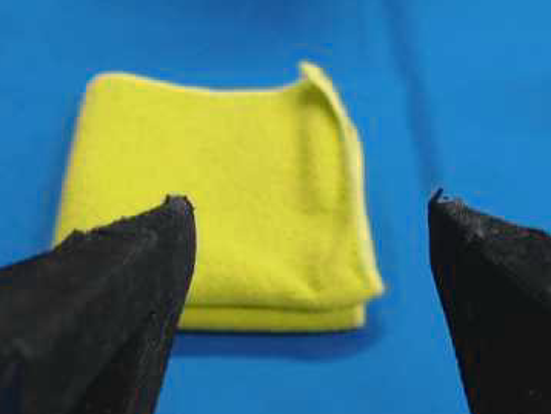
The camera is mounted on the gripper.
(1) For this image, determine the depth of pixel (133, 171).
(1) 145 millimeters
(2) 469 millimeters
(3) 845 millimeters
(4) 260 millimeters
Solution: 2
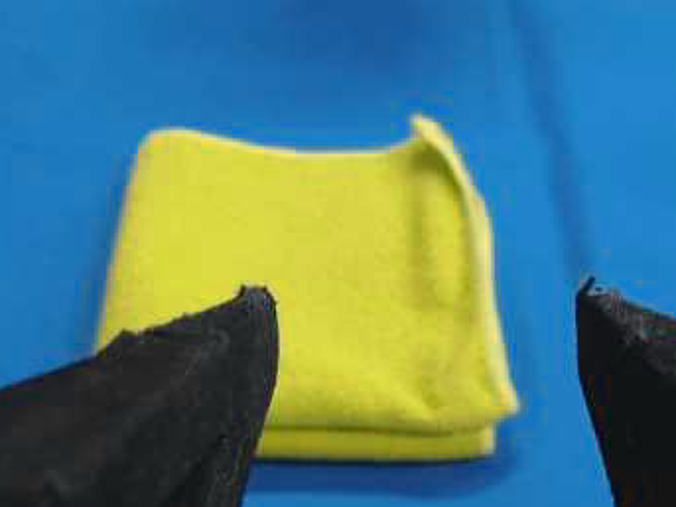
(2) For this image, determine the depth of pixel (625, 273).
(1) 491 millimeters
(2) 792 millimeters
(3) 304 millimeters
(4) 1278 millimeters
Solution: 1
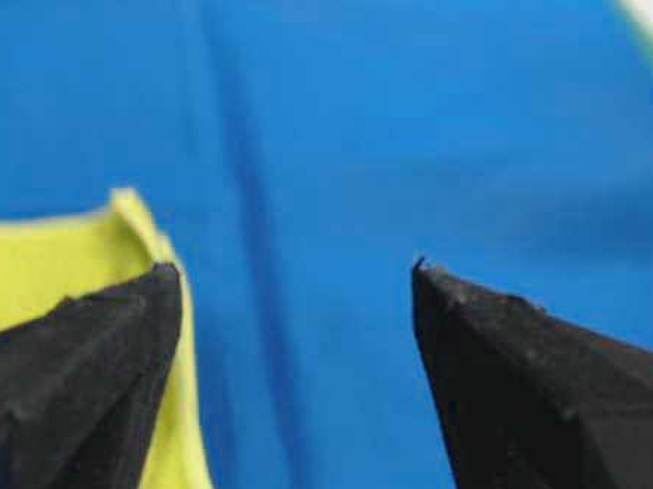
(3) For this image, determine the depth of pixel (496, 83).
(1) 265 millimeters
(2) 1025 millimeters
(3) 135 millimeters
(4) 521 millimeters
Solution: 4
